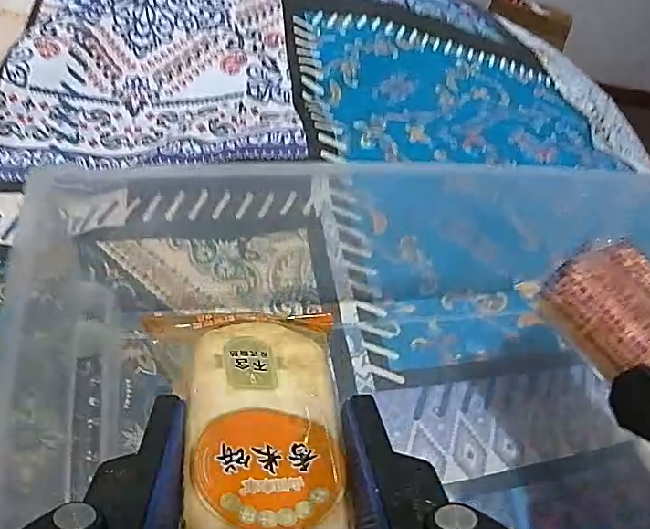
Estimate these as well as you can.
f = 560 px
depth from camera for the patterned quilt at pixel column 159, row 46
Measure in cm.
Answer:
30.1 centimetres
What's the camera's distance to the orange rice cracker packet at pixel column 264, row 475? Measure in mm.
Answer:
96 millimetres
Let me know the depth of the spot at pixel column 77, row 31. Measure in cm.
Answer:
27.6 centimetres
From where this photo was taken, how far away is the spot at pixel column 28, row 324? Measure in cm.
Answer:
13.0 centimetres
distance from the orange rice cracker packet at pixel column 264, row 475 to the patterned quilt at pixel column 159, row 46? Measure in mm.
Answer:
278 millimetres
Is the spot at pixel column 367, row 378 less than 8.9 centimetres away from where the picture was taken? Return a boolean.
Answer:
false
